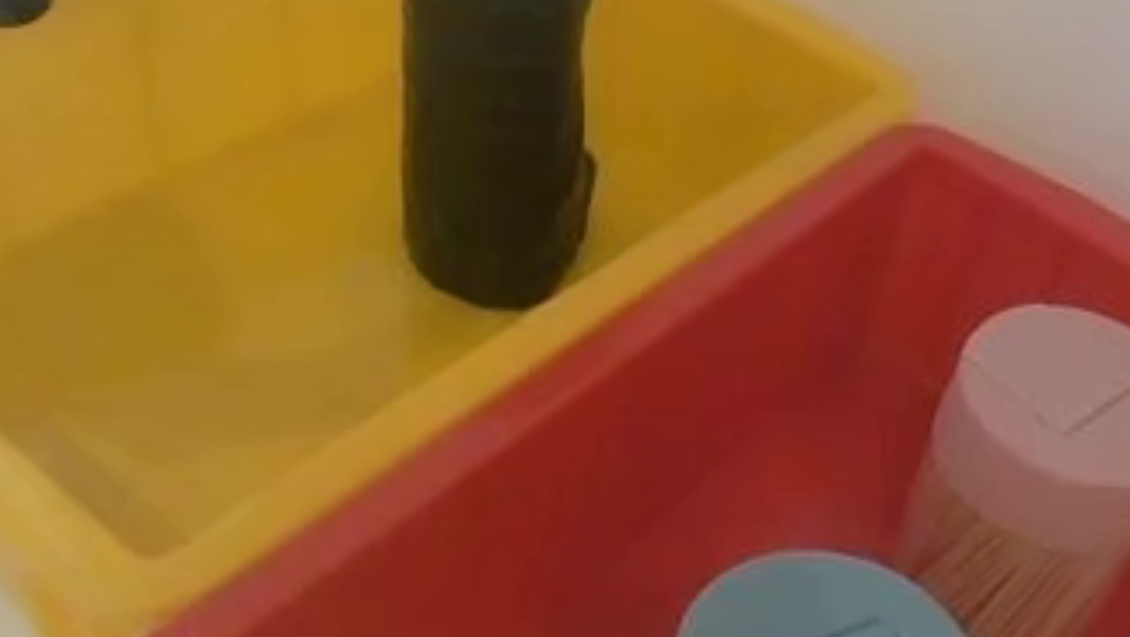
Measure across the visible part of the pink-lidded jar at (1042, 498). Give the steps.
Real size ≈ 4.6 cm
Endpoints: (934, 426), (1129, 556)
Apparent size = sqrt((1129 - 934)^2 + (556 - 426)^2) = 234 px
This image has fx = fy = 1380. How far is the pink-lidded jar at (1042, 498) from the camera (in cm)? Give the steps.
Distance from the camera = focal length * real size / apparent size = 1380 * 4.6 / 234 = 27.1 cm
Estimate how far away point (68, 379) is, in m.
0.34
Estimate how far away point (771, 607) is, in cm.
21.8
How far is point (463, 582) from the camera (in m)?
0.27
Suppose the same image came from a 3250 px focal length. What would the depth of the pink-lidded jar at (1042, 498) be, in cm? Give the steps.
Distance from the camera = focal length * real size / apparent size = 3250 * 4.6 / 234 = 63.9 cm
